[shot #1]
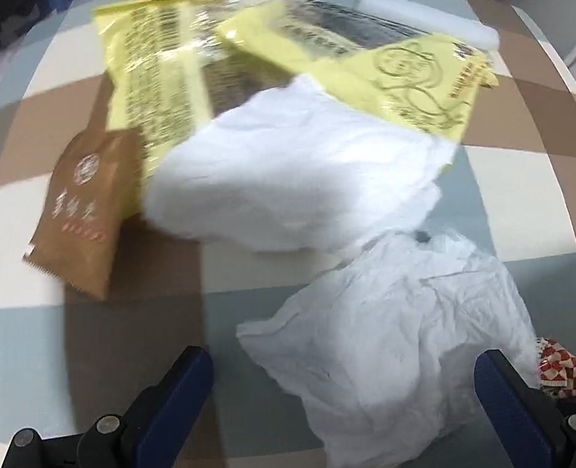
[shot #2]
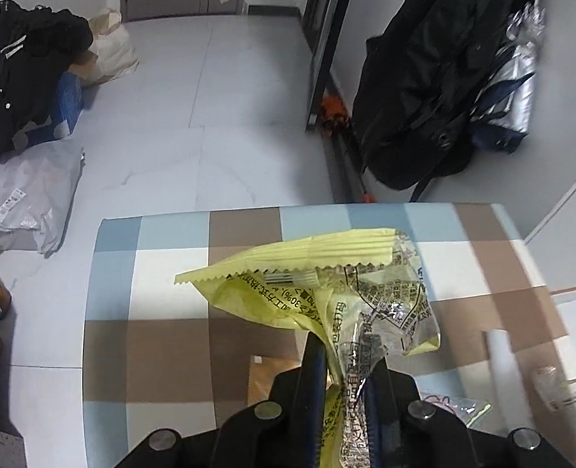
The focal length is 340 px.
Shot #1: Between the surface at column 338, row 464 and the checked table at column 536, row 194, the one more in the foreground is the surface at column 338, row 464.
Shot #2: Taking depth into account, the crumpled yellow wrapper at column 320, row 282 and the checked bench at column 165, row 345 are 16.8 centimetres apart.
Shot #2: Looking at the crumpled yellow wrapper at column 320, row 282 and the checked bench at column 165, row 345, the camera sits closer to the crumpled yellow wrapper.
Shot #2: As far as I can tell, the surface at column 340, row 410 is 9.3 centimetres from the camera.
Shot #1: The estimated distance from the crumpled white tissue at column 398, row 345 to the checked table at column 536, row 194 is 12.0 centimetres.
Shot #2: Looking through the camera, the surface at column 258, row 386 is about 21.2 centimetres away.
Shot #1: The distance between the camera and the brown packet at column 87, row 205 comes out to 11.4 centimetres.
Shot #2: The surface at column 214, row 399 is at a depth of 20.4 centimetres.
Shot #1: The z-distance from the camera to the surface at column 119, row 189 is 11.6 centimetres.
